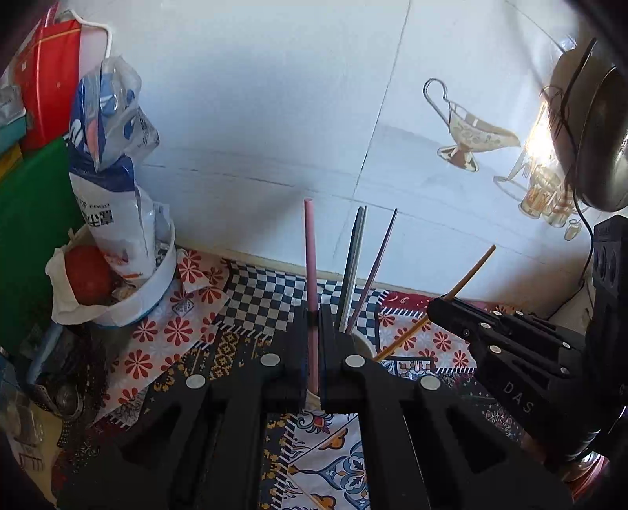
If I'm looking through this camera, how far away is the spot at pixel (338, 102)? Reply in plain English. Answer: I'd estimate 0.194 m.
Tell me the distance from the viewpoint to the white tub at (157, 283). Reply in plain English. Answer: It's roughly 0.240 m from the lens.
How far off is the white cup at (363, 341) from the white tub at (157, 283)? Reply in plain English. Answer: Roughly 0.243 m in a straight line.
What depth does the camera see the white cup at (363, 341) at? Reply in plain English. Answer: It's about 0.234 m away.
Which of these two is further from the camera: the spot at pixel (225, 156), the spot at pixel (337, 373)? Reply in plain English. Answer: The spot at pixel (225, 156), it's more distant.
